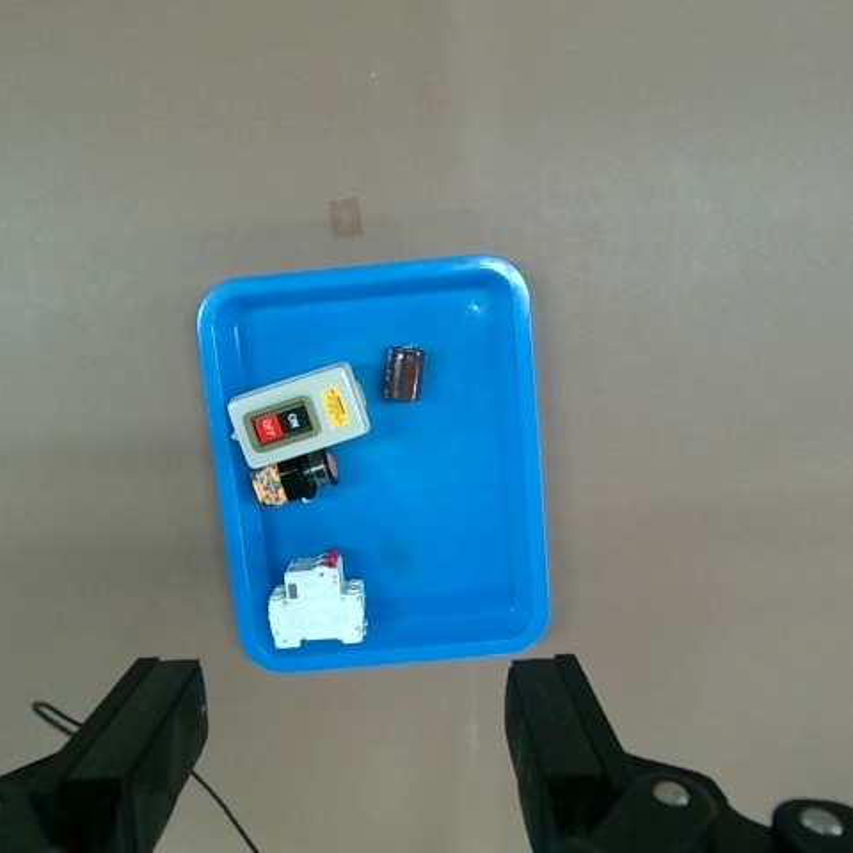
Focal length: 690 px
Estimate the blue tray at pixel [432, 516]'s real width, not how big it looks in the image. about 26.3 centimetres
